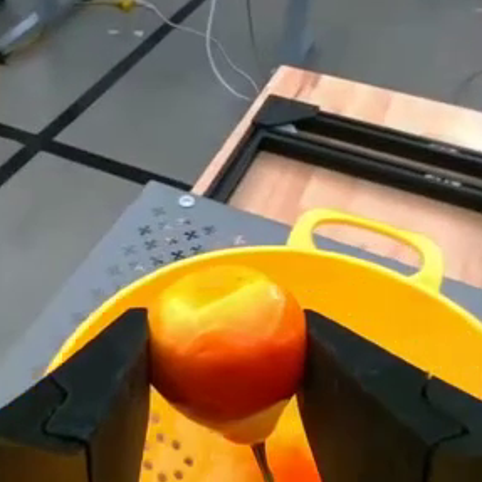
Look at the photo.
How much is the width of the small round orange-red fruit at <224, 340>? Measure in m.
Just about 0.028 m.
